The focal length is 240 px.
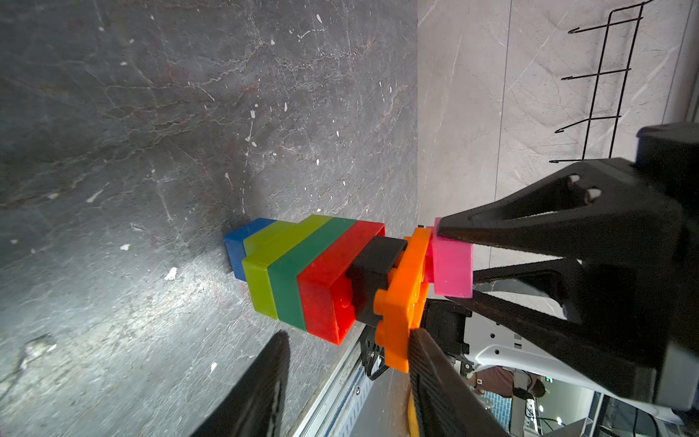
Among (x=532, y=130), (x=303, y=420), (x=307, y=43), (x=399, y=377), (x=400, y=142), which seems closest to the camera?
(x=307, y=43)

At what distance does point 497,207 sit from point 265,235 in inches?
5.34

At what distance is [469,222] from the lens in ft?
0.400

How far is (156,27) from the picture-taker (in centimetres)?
12.5

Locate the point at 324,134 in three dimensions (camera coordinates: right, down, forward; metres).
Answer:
(-0.025, -0.075, 0.260)

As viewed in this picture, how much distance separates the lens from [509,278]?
143mm

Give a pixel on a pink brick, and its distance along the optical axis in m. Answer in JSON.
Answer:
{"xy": [451, 269], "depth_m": 0.126}

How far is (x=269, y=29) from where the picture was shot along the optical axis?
0.616ft

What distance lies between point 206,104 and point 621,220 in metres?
0.200

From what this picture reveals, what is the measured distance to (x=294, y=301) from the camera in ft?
0.389

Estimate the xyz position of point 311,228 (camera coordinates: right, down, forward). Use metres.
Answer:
(-0.024, 0.011, 0.156)

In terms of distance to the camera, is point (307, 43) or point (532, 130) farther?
point (532, 130)

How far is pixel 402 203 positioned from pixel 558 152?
1.147 feet

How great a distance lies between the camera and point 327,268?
0.379 feet

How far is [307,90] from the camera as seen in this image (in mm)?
230

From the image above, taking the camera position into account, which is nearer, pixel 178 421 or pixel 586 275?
pixel 586 275

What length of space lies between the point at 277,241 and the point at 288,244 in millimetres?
10

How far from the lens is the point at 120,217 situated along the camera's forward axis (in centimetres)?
11.8
